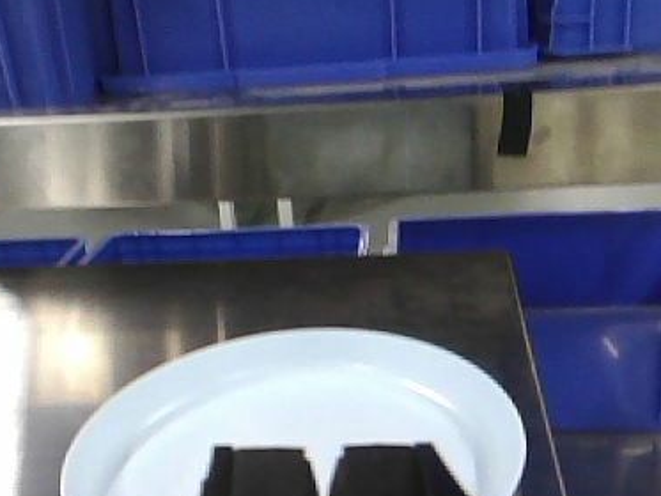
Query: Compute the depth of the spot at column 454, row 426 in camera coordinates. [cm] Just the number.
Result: 38.3
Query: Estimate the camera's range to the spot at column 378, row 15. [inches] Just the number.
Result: 27.9
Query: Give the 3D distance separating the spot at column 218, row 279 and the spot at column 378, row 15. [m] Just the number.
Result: 0.274
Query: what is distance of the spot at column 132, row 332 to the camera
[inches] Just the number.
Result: 19.9
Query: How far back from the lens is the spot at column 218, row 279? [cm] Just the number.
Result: 56.7
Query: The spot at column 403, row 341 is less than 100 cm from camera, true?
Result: yes
